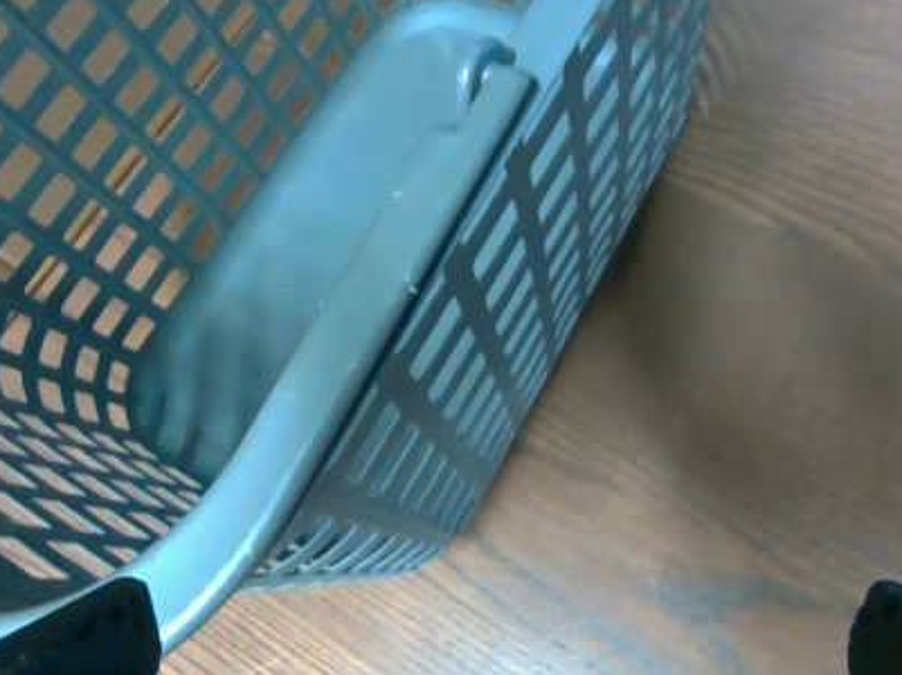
Query: Sideways adjustment for the grey basket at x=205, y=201? Roughly is fine.
Result: Left 18 centimeters
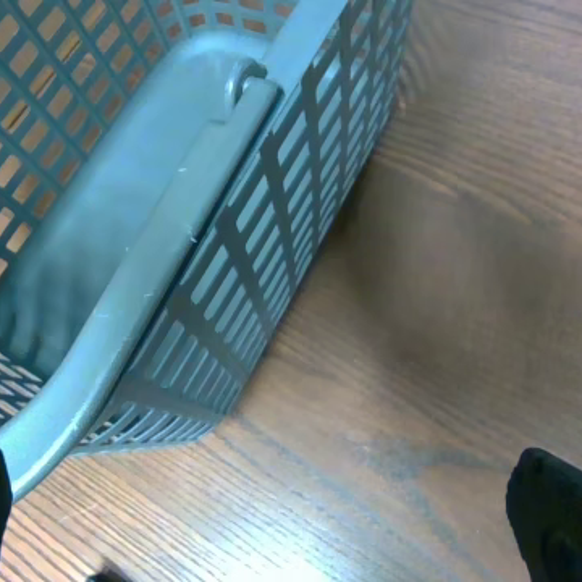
Query: Sideways adjustment for the grey basket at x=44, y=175? Roughly is fine.
Result: Left 18 centimeters
